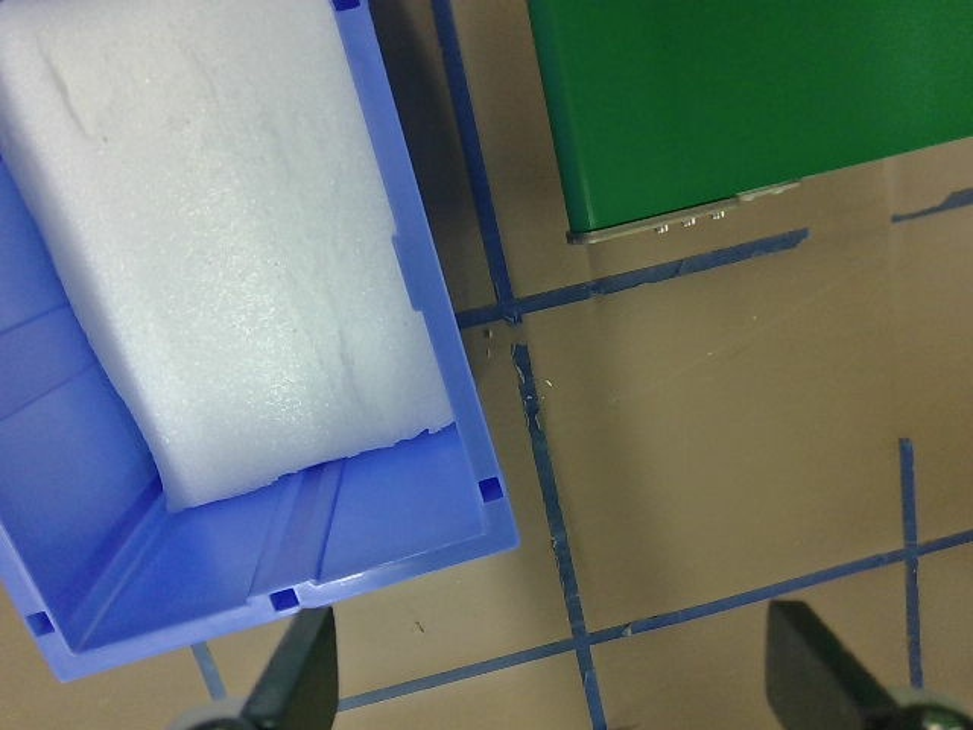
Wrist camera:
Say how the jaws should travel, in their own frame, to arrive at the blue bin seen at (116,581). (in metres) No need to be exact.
Move 0.19 meters left, 0.06 meters down and 0.16 meters forward.
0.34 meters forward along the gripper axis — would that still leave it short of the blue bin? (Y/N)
N
